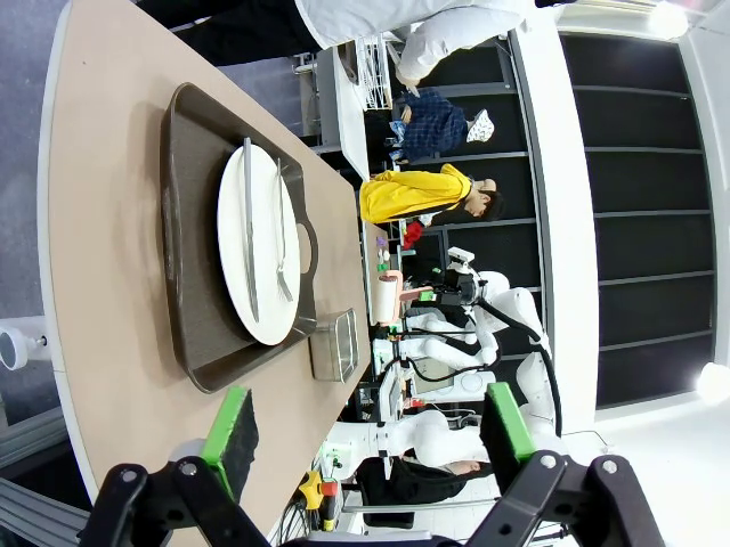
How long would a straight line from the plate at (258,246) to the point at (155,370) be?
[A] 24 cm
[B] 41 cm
[A]
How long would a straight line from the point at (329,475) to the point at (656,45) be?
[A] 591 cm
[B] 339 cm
[A]
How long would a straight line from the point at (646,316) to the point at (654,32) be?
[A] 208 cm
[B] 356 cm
[B]
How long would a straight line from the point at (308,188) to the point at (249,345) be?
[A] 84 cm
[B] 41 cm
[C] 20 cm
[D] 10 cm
[B]
